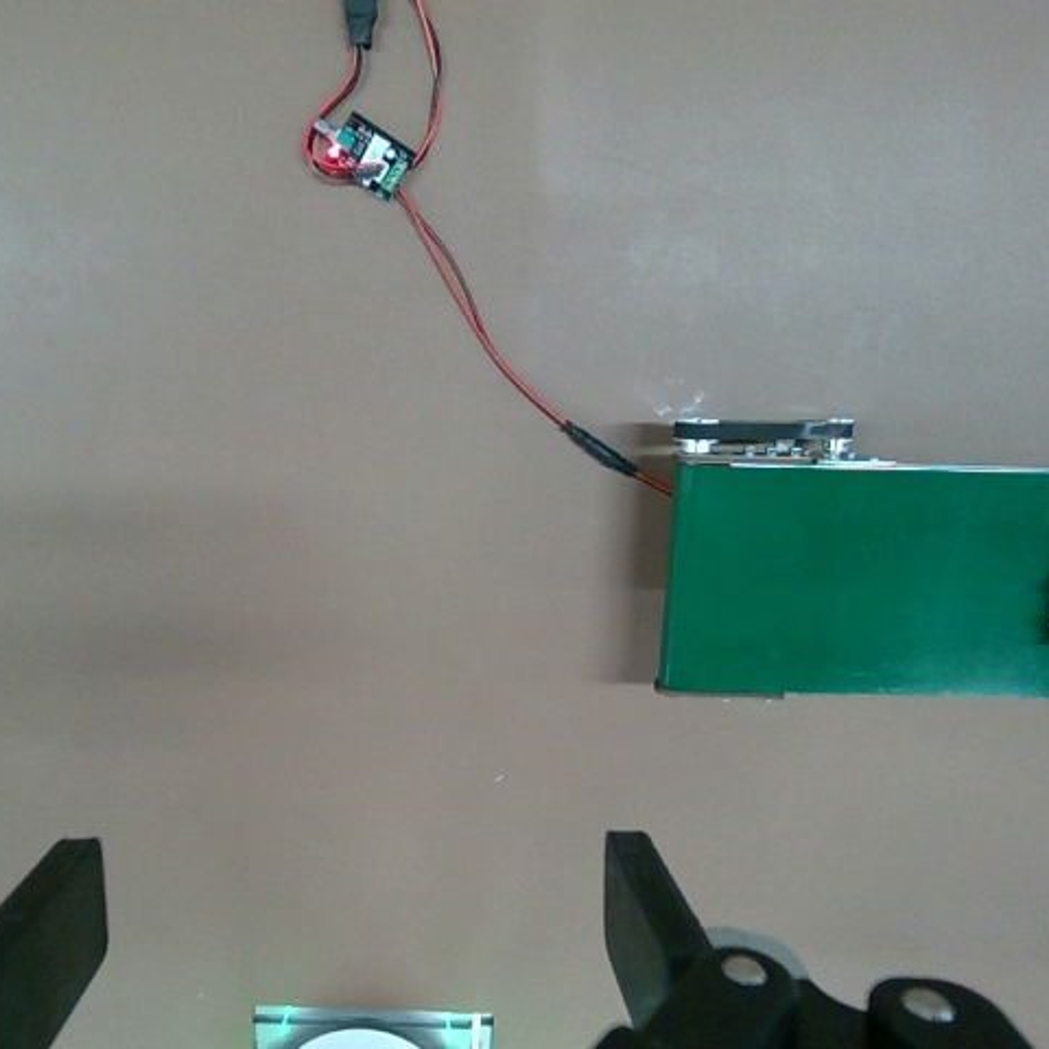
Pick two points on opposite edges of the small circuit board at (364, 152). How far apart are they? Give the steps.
True span ≈ 4.8 cm
Endpoints: (338, 135), (401, 177)
Span in the image = √((401 - 338)² + (177 - 135)²) = 76 px
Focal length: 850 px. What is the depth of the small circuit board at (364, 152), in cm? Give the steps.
Depth = focal length · true span / span in the image = 850 · 4.8 / 76 = 53.7 cm
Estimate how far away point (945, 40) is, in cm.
52.9
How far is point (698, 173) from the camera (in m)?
0.549
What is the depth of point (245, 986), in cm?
68.5
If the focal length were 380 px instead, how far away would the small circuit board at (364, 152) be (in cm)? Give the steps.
Depth = focal length · true span / span in the image = 380 · 4.8 / 76 = 24.0 cm
